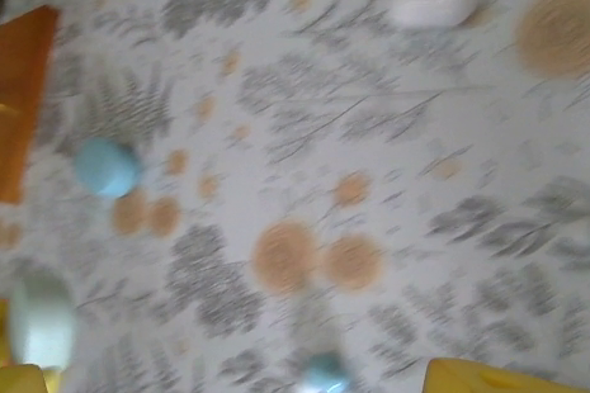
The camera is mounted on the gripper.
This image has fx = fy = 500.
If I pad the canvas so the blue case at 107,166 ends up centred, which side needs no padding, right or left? Right
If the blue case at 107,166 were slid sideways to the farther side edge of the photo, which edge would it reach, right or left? Right
